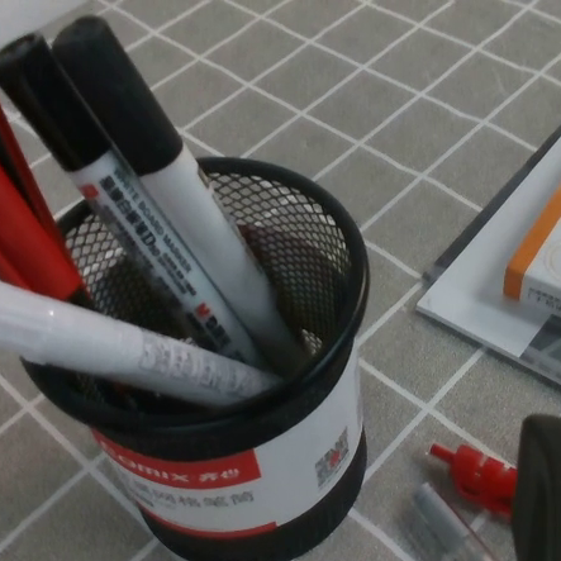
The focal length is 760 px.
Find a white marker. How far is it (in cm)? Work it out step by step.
Pixel: (52, 332)
Endpoints: (88, 372), (106, 317)
Apparent span = √((106 - 88)² + (372 - 317)²) = 58 px
True span ≈ 1.4 cm
Distance = focal length × true span / apparent span = 760 × 1.4 / 58 = 18.3 cm
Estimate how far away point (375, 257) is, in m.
0.33
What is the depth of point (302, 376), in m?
0.18
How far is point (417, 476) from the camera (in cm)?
26.6
